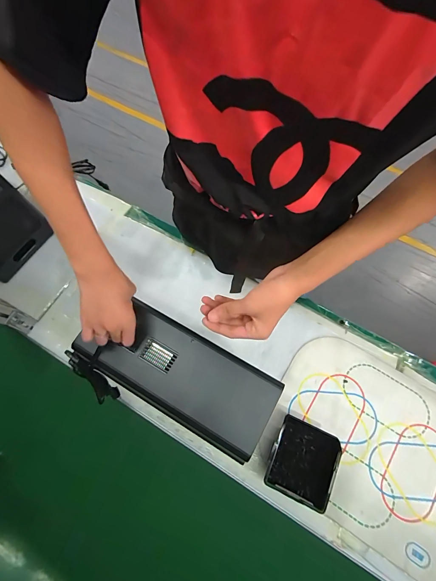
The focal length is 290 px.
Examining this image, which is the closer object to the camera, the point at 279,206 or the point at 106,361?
the point at 279,206

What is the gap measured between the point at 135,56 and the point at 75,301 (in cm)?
55.3

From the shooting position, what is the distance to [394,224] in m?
0.34

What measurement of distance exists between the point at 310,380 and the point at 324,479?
191mm

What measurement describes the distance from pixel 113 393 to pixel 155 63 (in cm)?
57.9

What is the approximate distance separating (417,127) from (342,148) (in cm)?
5.4

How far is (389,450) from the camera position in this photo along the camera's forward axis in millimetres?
619

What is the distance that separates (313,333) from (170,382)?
0.38m

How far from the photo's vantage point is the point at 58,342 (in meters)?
0.70

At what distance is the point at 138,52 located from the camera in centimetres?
57.6

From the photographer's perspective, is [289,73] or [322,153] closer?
[289,73]

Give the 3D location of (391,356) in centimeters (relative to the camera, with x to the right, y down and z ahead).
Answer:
(40.5, 15.5, 68.6)

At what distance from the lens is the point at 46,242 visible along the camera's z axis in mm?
773

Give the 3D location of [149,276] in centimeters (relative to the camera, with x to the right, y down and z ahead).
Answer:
(-16.7, -3.4, 71.6)

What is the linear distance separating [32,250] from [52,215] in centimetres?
46.0

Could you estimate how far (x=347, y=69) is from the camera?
0.615 ft

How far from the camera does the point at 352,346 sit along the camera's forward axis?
0.69m

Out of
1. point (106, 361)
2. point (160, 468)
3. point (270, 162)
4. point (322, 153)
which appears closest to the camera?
point (322, 153)

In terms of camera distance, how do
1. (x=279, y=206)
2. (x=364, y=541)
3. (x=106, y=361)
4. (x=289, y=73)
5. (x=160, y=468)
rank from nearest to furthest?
(x=289, y=73) < (x=279, y=206) < (x=106, y=361) < (x=364, y=541) < (x=160, y=468)

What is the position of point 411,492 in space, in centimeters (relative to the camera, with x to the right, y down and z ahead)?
(39.4, 40.9, 59.5)

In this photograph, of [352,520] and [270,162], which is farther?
[352,520]

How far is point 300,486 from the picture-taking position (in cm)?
56.3

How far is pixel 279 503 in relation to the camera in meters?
0.60
